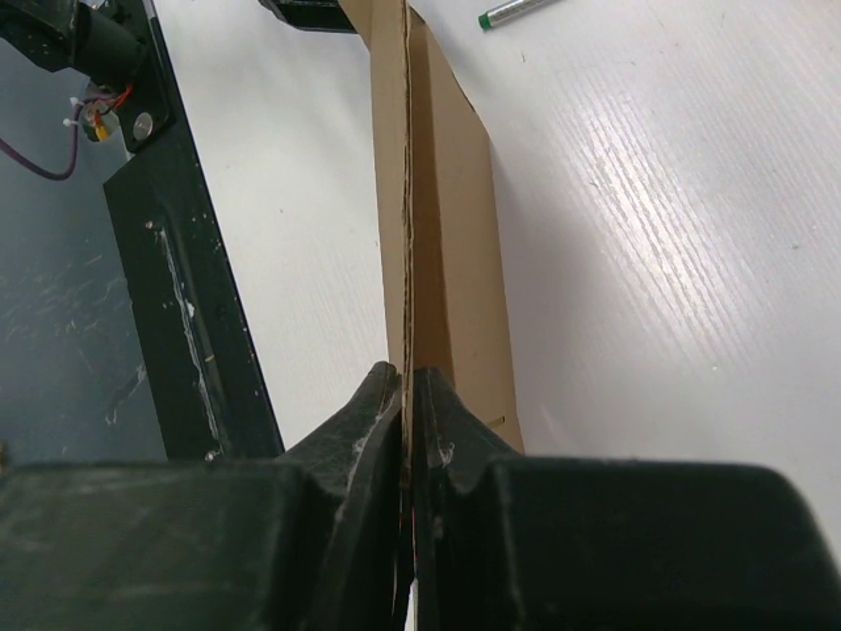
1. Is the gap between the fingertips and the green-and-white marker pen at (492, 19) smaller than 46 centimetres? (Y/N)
Y
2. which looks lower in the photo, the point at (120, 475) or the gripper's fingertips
the point at (120, 475)
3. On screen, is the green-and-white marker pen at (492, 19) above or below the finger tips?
above
